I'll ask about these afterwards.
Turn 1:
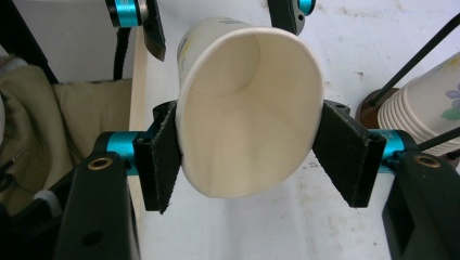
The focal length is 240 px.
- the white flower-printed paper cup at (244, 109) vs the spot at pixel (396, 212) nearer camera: spot at pixel (396, 212)
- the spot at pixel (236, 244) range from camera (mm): 191
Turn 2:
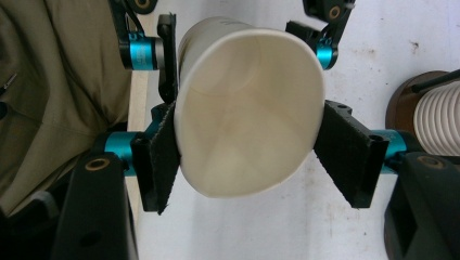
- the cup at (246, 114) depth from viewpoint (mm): 137
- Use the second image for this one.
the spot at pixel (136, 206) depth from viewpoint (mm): 189
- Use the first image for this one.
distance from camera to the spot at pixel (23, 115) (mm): 285
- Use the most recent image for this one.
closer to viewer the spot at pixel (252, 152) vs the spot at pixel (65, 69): spot at pixel (252, 152)
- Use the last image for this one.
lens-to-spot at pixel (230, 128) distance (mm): 131
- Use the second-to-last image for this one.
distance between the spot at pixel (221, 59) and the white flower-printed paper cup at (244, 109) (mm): 32
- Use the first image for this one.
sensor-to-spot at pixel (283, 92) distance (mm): 116
